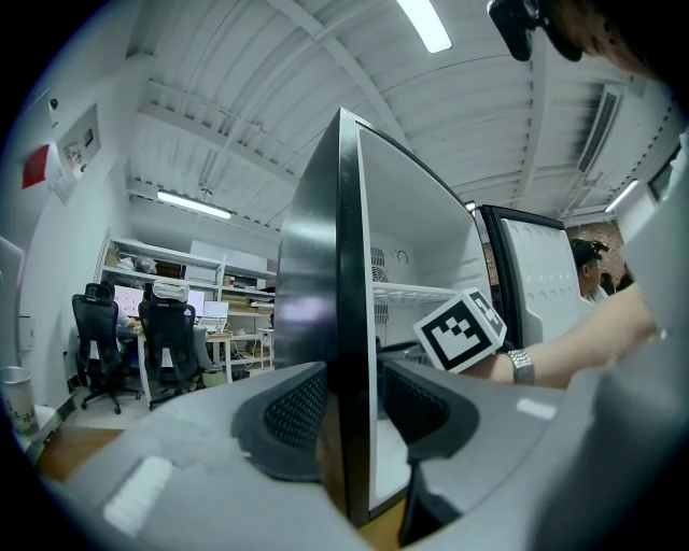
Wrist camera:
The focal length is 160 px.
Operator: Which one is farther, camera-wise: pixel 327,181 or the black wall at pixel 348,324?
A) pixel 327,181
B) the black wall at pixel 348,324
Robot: A)
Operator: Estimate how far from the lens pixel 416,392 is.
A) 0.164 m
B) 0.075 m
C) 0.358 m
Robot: B)
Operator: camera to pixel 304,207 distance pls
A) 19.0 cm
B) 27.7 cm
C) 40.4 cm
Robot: A)
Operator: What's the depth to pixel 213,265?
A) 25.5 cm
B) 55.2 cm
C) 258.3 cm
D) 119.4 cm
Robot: C)
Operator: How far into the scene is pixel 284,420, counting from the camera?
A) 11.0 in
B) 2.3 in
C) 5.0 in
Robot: B)
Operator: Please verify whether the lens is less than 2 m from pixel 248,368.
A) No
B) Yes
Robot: A)
